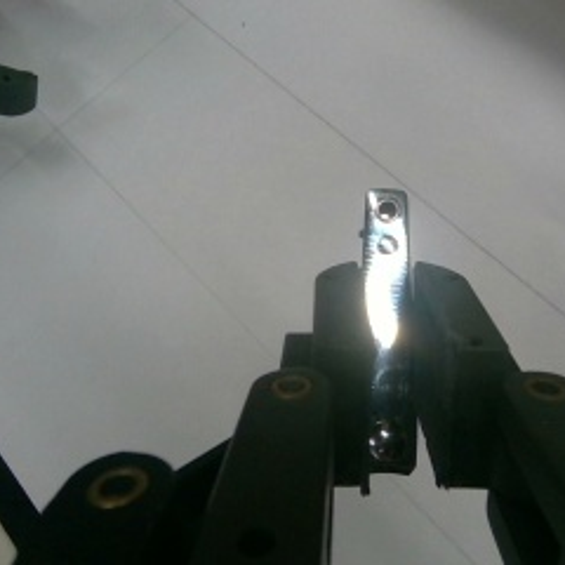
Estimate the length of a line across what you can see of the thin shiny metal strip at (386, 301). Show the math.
True size: about 5.0 cm
Edge pixels: (384, 189), (391, 469)
Size in the image = sqrt((391 - 384)^2 + (469 - 189)^2) = 280 px
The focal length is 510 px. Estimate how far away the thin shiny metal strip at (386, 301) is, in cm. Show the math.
Depth = focal length * true size / size in the image = 510 * 5.0 / 280 = 9.1 cm
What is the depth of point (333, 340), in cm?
8.1
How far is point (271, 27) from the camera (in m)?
0.260
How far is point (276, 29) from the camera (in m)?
0.259
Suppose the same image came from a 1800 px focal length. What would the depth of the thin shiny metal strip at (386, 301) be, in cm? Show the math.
Depth = focal length * true size / size in the image = 1800 * 5.0 / 280 = 32.1 cm
